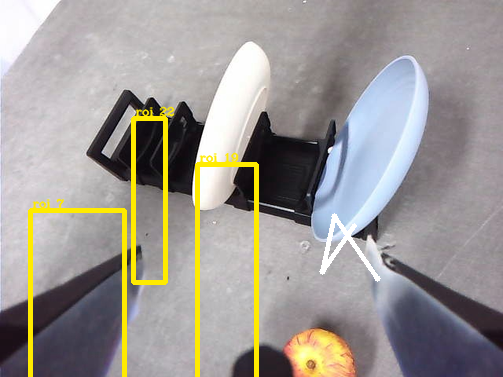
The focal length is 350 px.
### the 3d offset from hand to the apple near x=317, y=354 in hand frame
right 5.5 cm / down 18.6 cm / forward 13.0 cm

